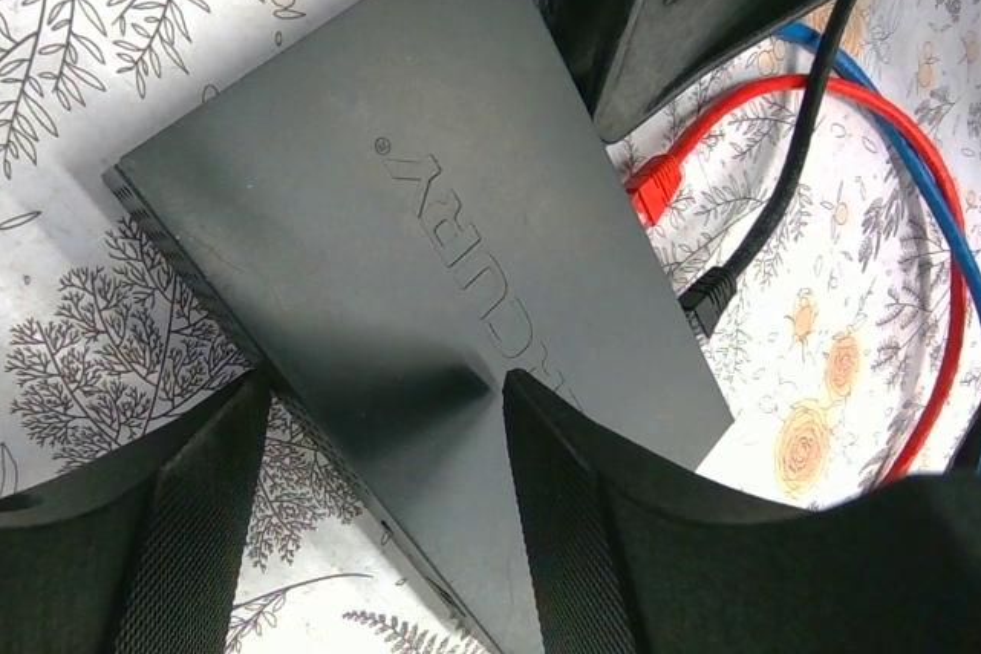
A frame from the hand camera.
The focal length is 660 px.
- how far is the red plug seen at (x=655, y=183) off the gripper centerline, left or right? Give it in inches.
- right 3.2 inches
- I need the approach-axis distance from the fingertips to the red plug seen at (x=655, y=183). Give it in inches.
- 2.8 inches
